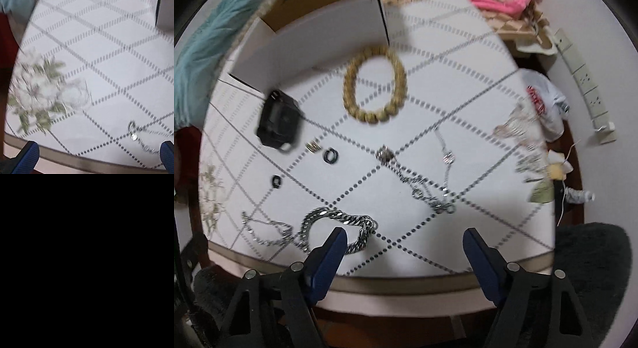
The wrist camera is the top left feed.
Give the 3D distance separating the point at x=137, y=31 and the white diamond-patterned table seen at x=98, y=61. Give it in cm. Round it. Roughly 8 cm.
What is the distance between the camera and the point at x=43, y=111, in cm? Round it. Its depth is about 22 cm.
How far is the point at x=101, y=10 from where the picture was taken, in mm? Somewhere near 248 mm.
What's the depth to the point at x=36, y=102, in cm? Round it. I'd say 23 cm.
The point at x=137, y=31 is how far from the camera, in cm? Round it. 22 cm or so.
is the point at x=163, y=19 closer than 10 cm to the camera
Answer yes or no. No
